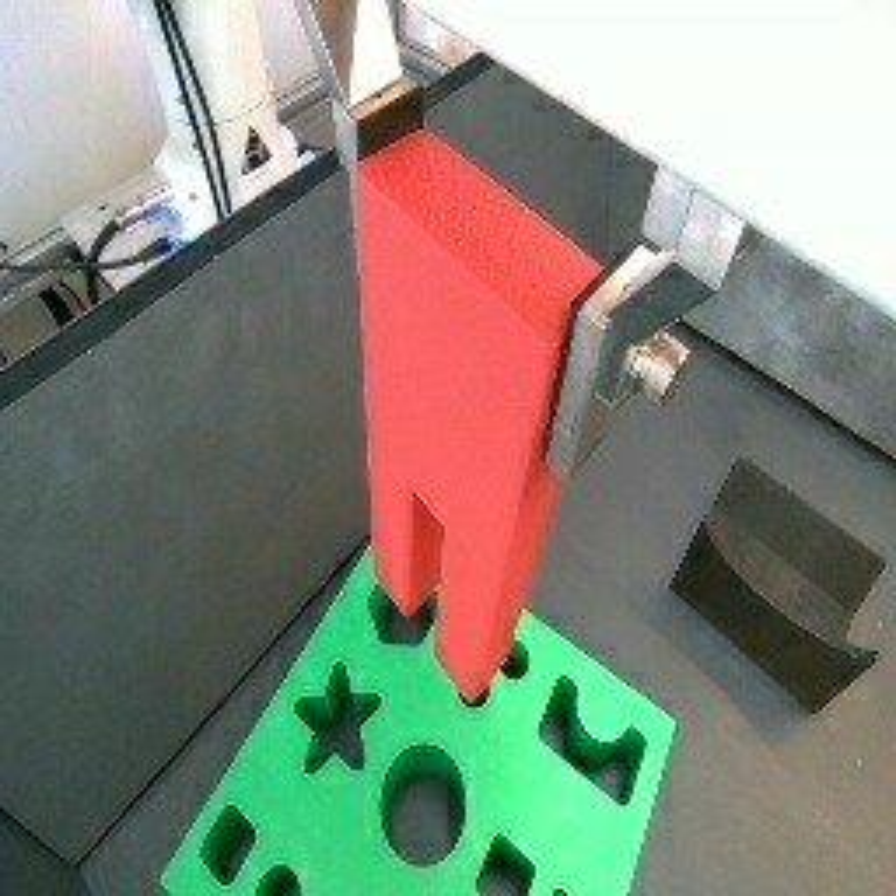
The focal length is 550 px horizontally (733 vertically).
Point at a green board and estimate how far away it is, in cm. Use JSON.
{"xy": [344, 656], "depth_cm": 37.7}
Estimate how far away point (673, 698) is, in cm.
41.0
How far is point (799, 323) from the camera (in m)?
0.54
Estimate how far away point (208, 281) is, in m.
0.40
